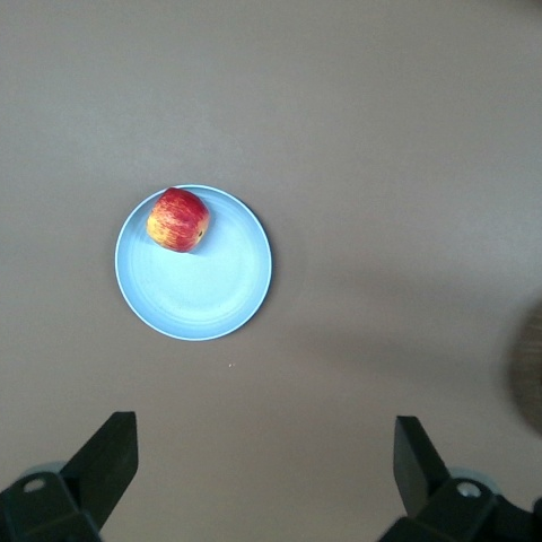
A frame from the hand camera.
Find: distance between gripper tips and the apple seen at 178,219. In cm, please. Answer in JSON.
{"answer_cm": 38.3}
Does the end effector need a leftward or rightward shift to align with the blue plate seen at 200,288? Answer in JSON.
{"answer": "left"}
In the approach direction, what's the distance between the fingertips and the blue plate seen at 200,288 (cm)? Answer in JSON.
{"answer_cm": 41.9}
